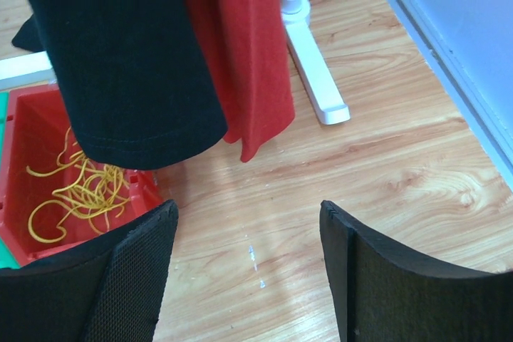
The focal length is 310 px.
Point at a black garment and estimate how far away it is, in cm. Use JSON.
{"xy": [120, 45], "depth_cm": 12.4}
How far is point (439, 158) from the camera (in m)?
0.35
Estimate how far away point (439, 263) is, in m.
0.08
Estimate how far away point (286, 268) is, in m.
0.31
